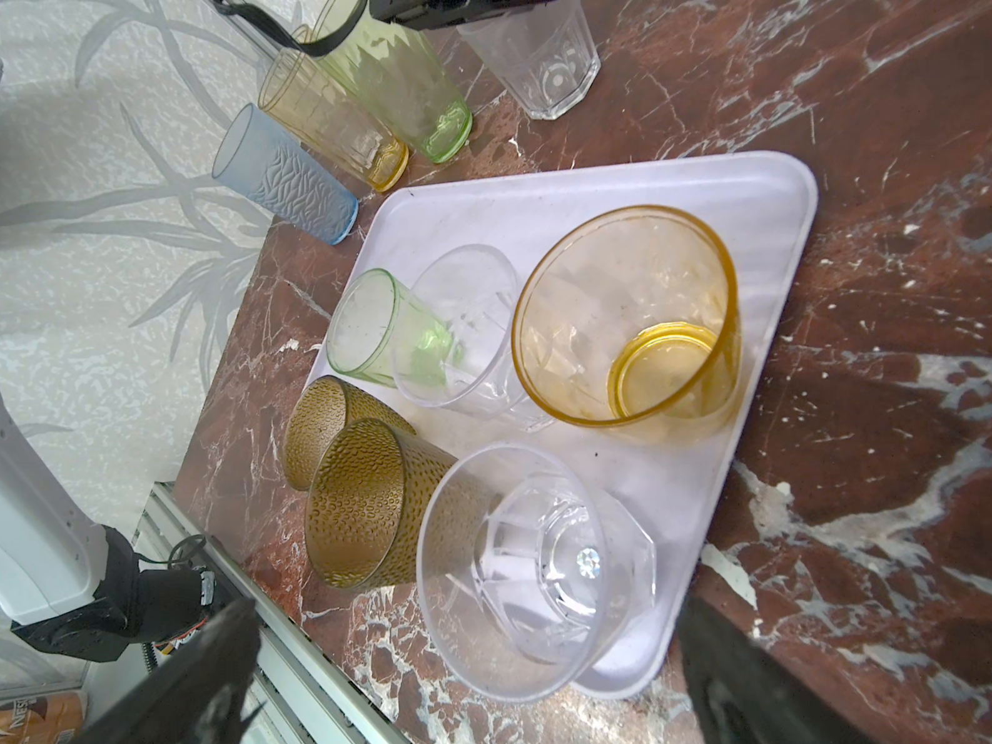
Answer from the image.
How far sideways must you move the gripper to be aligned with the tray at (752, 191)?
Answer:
Right by 152 mm
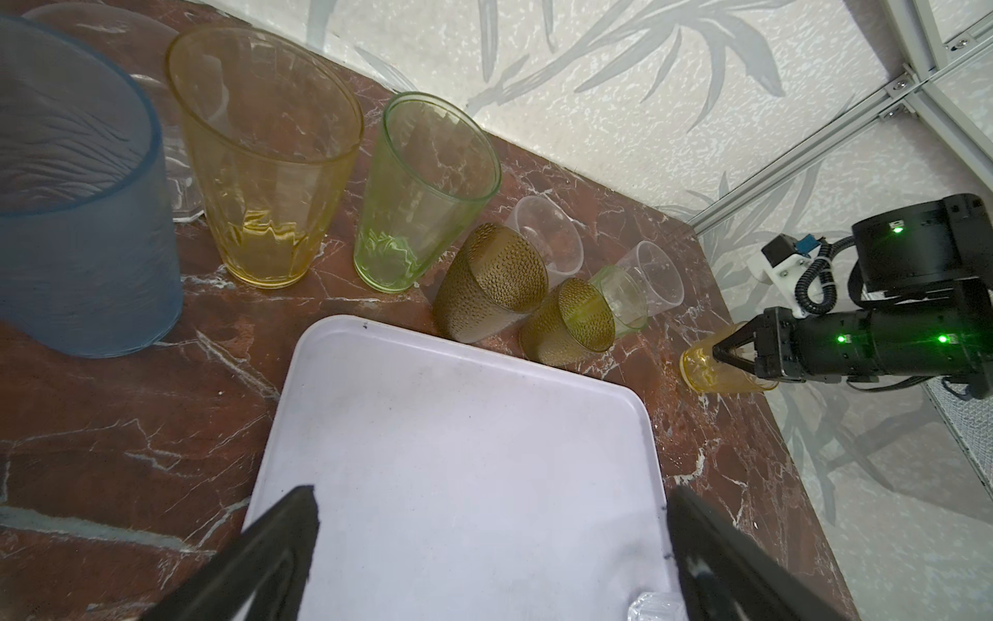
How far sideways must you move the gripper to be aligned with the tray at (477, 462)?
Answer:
Left by 14 mm
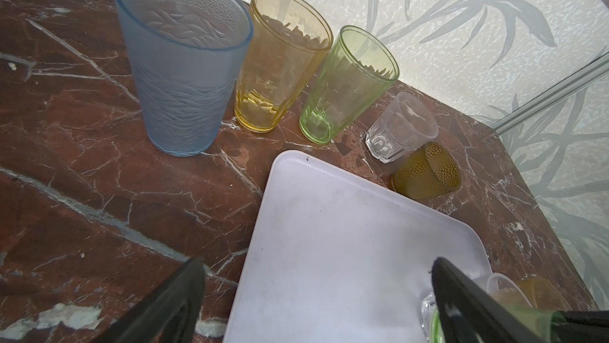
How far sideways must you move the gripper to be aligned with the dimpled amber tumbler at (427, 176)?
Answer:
Right by 150 mm
